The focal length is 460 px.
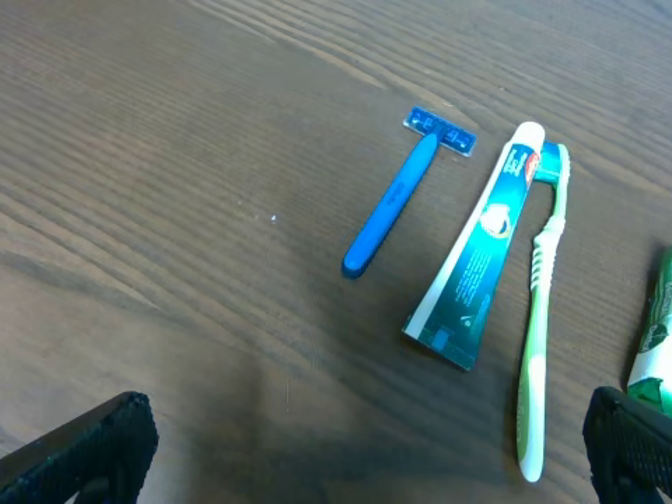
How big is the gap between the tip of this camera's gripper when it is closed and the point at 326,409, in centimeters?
9.0

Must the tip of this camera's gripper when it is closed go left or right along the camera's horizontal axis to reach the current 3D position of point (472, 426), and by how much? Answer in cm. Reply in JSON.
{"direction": "right", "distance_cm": 5.2}

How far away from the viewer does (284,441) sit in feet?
0.568

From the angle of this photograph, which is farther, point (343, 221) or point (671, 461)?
point (343, 221)

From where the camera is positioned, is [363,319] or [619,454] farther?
[363,319]

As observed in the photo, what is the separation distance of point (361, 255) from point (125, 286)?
0.340 ft

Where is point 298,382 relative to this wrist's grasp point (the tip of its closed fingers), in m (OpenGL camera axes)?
(-0.019, -0.019, -0.089)

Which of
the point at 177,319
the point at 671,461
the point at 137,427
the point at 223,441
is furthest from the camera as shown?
the point at 177,319

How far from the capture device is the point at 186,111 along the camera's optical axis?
0.252 metres

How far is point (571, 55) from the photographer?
1.061 ft

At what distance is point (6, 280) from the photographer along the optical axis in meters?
0.193

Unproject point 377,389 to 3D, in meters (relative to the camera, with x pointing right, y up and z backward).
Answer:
(0.017, -0.057, -0.186)

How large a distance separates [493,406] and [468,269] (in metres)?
0.060

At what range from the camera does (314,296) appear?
0.205 m

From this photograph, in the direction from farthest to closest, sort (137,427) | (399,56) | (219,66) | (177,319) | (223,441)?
(399,56), (219,66), (177,319), (223,441), (137,427)

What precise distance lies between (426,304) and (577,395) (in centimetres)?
7.7

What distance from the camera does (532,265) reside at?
22.2 cm

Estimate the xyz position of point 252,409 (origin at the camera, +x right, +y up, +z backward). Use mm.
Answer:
(-32, -61, -178)

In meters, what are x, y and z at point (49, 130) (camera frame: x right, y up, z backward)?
(-0.144, 0.061, -0.235)

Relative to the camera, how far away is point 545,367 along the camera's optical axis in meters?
0.199

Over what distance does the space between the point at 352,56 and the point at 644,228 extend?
0.669 ft

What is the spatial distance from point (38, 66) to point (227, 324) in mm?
188

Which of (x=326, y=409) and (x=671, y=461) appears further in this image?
(x=326, y=409)

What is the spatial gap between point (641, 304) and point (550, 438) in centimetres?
9.3

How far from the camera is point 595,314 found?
216mm

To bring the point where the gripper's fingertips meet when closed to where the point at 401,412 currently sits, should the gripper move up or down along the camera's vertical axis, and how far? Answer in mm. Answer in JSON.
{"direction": "down", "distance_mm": 31}

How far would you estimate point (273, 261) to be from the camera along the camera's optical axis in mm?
211
